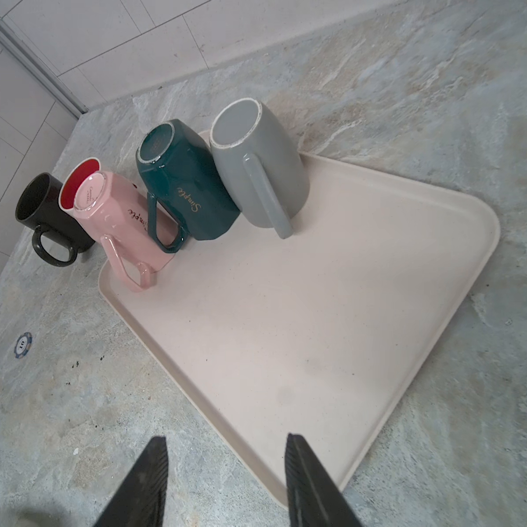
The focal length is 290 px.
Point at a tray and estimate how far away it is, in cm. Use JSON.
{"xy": [290, 332], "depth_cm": 27.5}
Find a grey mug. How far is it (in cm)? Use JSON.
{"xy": [253, 149], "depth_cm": 25.1}
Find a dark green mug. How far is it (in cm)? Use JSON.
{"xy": [176, 167], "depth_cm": 28.2}
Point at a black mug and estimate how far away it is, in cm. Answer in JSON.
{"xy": [39, 213], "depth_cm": 42.0}
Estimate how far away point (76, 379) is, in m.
0.40
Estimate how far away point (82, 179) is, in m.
0.45
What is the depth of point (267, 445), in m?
0.25
